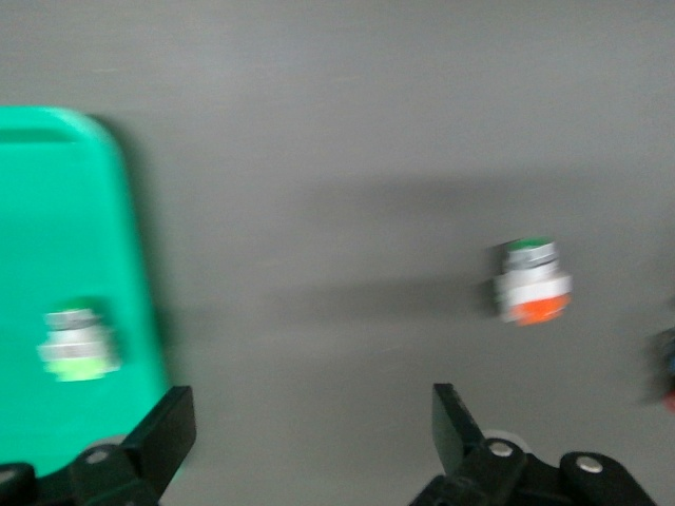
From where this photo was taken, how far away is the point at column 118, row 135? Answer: 298 mm
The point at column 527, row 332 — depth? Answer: 361 mm
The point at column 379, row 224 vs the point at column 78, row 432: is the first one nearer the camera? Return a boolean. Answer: true
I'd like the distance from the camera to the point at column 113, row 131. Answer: 297 mm
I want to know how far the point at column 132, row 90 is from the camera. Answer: 288 mm
